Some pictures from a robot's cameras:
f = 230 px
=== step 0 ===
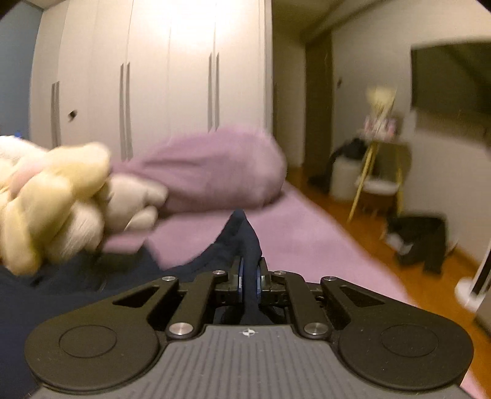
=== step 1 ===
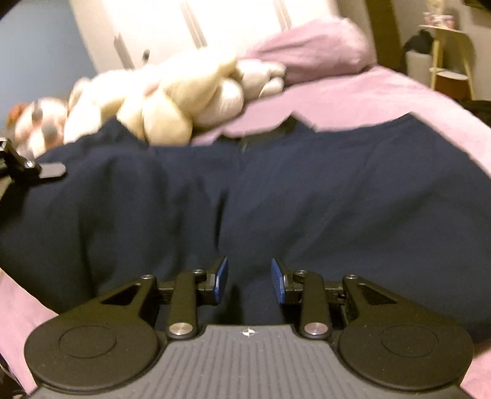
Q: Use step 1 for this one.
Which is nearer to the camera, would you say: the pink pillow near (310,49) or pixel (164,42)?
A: That would be the pink pillow near (310,49).
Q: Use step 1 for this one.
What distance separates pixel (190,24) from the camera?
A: 5.1 feet.
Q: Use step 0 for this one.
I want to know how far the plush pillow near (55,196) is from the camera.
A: Estimated at 1.2 feet.
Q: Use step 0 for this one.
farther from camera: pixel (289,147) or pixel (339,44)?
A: Pixel (289,147) is farther.
